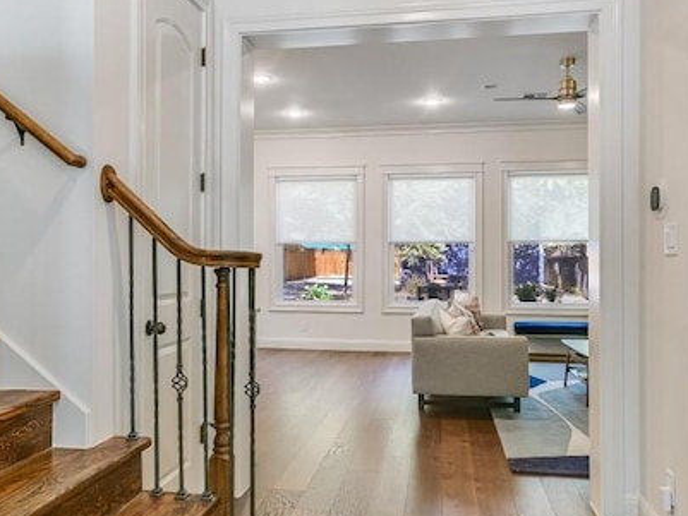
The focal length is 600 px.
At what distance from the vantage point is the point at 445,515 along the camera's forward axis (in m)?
2.74

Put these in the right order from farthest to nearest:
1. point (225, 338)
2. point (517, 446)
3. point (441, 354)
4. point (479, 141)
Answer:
1. point (479, 141)
2. point (441, 354)
3. point (517, 446)
4. point (225, 338)

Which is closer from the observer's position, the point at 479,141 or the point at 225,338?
the point at 225,338

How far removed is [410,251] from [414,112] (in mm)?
1757

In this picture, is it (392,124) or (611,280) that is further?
(392,124)

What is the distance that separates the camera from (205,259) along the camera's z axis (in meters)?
1.95

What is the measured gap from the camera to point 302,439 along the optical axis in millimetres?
3917

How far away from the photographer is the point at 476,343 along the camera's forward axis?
4557 millimetres

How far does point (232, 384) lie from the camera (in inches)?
81.7

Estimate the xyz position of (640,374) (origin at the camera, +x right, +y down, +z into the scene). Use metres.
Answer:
(1.28, 0.50, 2.59)

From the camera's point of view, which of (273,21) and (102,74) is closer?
(102,74)

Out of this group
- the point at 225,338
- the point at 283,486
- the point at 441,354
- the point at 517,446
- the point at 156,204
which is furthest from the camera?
the point at 441,354

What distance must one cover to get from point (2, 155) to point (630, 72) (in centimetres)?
256

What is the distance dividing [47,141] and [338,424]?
2937mm

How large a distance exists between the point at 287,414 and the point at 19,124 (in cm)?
309

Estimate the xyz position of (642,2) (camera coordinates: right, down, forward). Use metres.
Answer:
(1.29, -1.11, 2.58)

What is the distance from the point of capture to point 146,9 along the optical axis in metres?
2.38

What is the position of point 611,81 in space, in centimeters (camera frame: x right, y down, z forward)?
(118, -78, 263)

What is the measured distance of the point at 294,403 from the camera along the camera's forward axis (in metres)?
4.88

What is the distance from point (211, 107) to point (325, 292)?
5.01 metres

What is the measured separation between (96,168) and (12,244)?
1.37 ft

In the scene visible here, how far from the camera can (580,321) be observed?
6.98m

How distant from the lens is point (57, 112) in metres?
2.09
